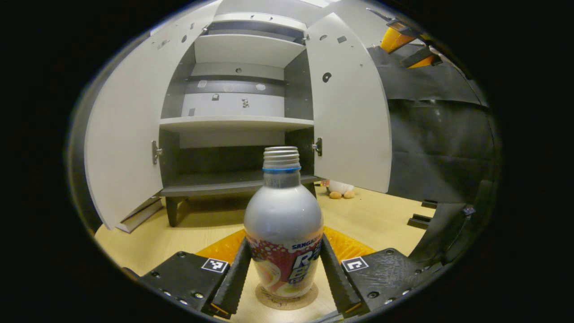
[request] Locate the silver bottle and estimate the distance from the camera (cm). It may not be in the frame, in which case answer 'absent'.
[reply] [284, 224], 8 cm
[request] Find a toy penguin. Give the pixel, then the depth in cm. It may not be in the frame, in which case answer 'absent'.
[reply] absent
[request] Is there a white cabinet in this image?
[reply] Yes.
